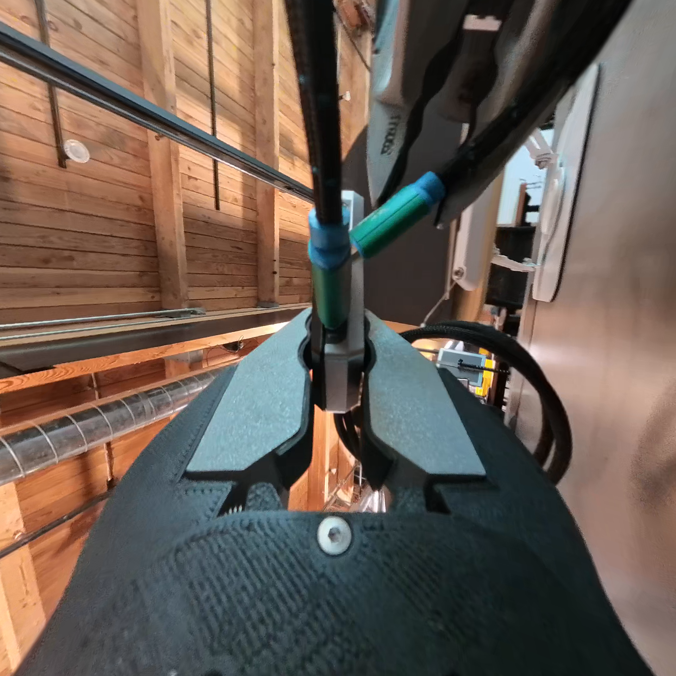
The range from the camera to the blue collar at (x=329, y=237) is 0.064 m.
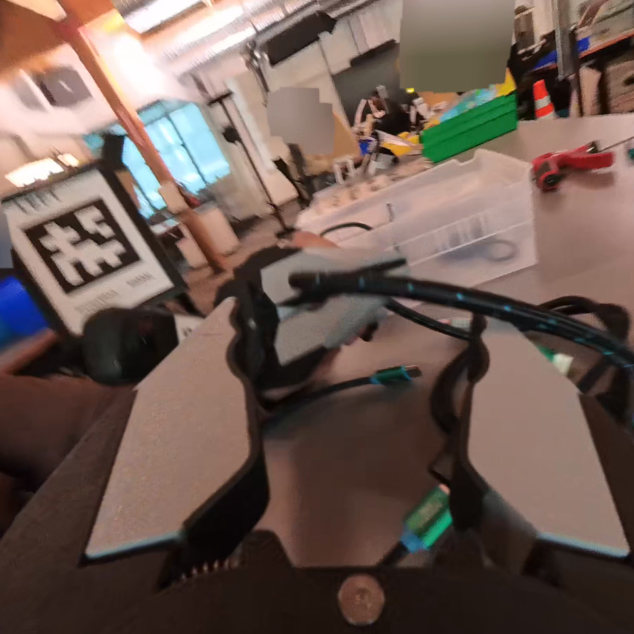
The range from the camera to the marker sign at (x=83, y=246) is 0.816 m.
